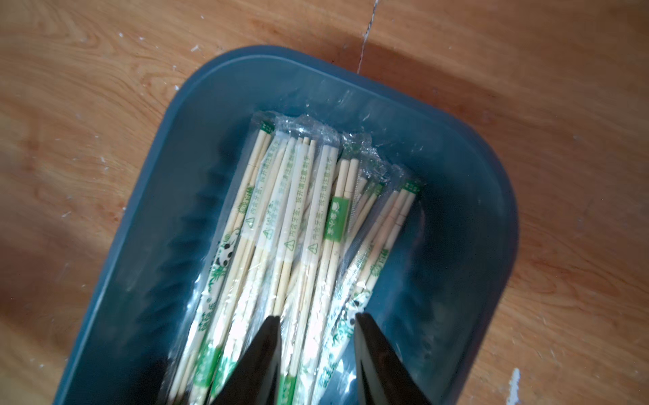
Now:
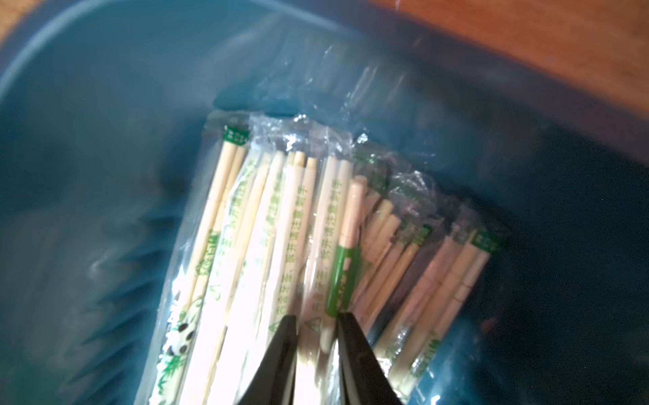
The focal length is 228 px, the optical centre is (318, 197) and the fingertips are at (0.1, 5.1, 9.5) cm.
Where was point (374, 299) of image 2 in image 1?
[350, 230]
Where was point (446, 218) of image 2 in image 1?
[391, 176]
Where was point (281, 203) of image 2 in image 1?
[293, 167]
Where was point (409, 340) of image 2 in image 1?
[370, 254]
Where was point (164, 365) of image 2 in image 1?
[213, 271]
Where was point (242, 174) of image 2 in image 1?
[270, 149]
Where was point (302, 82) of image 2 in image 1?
[307, 98]
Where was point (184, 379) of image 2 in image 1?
[223, 286]
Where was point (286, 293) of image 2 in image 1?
[296, 222]
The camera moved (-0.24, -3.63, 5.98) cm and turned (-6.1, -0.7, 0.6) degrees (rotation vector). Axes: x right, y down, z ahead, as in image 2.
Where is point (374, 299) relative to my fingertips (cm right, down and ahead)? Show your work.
In image 1: (350, 230)
Lens distortion: small
Without the rotation = (350, 230) rotated by (6.1, 0.7, -0.6) degrees = (353, 205)
Shift in y = 205 - 299 = -94 px
Pixels from centre = 205 - 197 = 8 px
Depth = (focal length * move down - pixels from centre * move ahead) / shift = (228 * (-3.63) - 8 * 5.98) / (-94) = (-827.64 - 47.84) / (-94) = -875.48 / (-94) = 9.3 cm
Right of the camera ≈ 2.3 cm
Down from the camera ≈ 3.9 cm
Offset = (right, down, depth) - fingertips = (2.3, 3.9, 9.3) - (0.1, 5.1, 9.5) = (2.2, -1.2, -0.2) cm
Between the fingers? maybe
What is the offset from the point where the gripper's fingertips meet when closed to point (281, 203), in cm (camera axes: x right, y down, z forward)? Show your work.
In image 1: (293, 167)
Lens distortion: small
Without the rotation = (293, 167) rotated by (6.1, 0.7, -0.6) degrees = (295, 142)
Shift in y = 142 - 203 = -61 px
Pixels from centre = 142 - 197 = -55 px
Depth = (focal length * move down - pixels from centre * move ahead) / shift = (228 * (-3.63) - (-55) * 5.98) / (-61) = (-827.64 - (-328.9)) / (-61) = -498.74 / (-61) = 8.2 cm
Right of the camera = (x - centre x) * depth / focal length = (281 - 318) * 8.2 / 228 = -1.3 cm
Down from the camera = (y - centre y) * depth / focal length = (203 - 197) * 8.2 / 228 = 0.2 cm
Offset = (right, down, depth) - fingertips = (-1.3, 0.2, 8.2) - (0.1, 5.1, 9.5) = (-1.4, -4.9, -1.3) cm
Between the fingers? no
